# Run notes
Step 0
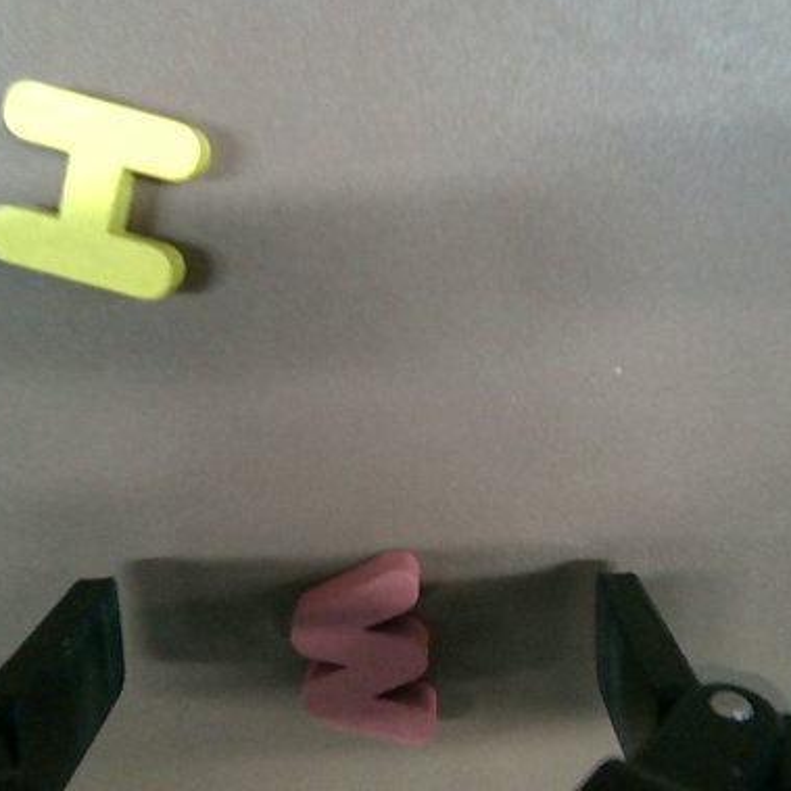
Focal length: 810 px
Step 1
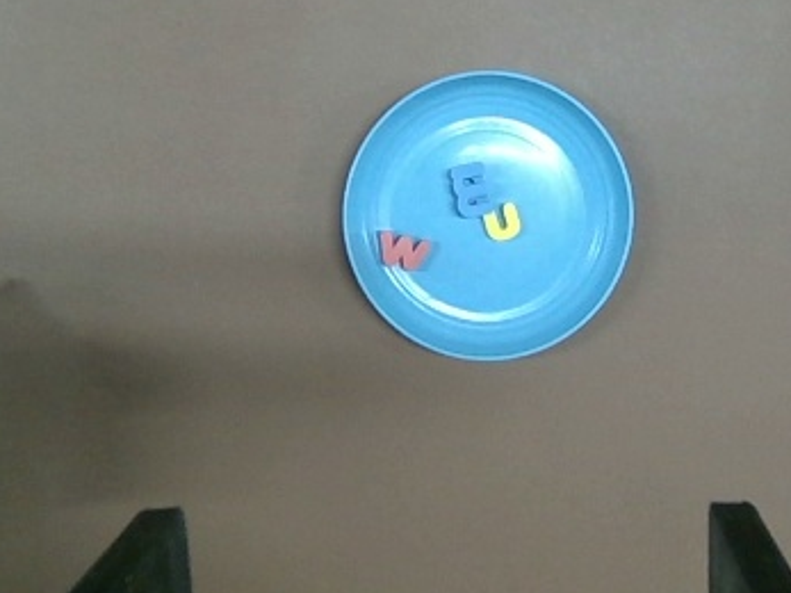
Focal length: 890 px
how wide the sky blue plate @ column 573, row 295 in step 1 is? 199 millimetres
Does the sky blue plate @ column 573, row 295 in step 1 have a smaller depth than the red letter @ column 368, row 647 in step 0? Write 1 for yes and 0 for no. 0
